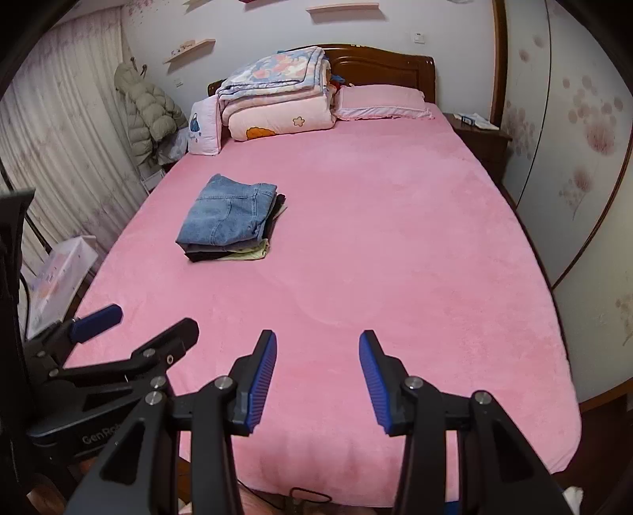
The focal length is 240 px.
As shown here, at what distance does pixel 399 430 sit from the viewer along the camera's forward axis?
0.071 meters

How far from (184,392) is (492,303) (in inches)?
29.30

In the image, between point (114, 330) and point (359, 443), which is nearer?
point (359, 443)

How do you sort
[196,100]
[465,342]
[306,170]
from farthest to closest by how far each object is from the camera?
[196,100] > [306,170] > [465,342]

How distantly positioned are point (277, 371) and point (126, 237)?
103.6cm

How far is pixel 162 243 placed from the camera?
31.31 inches

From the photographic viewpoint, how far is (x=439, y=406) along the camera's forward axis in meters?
0.072

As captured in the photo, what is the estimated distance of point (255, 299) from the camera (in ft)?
1.871

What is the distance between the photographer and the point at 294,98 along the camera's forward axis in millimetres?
1067

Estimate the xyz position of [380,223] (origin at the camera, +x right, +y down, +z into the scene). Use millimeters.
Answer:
(181, -140, 679)

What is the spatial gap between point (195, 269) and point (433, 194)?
0.806 m

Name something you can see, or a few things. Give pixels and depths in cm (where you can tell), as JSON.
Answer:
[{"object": "white box", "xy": [59, 273]}, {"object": "nightstand", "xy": [480, 136], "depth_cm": 118.6}, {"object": "thin dark cable", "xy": [300, 494]}]

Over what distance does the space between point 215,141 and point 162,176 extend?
923mm

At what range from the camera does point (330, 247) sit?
645mm

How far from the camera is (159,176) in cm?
170.0

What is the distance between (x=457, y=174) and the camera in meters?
0.795

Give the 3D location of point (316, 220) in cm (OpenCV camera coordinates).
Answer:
(-0.6, -15.7, 72.4)

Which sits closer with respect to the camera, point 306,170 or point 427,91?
point 306,170
